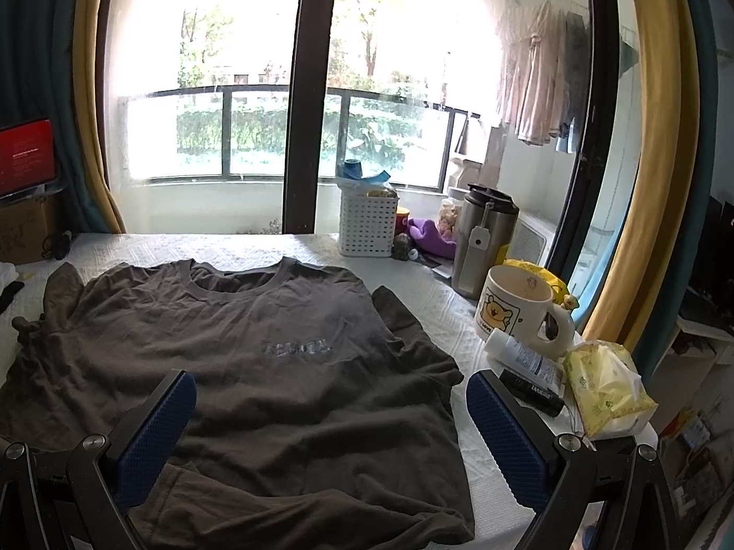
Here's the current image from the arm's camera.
> Jaw opening for the white basket?
~9.6 centimetres
> Estimate how far from the lens the dark grey T-shirt is.
~24.1 centimetres
> Between the white basket at (368, 218) and the dark railing at (464, 113), how far is it?
~196.9 centimetres
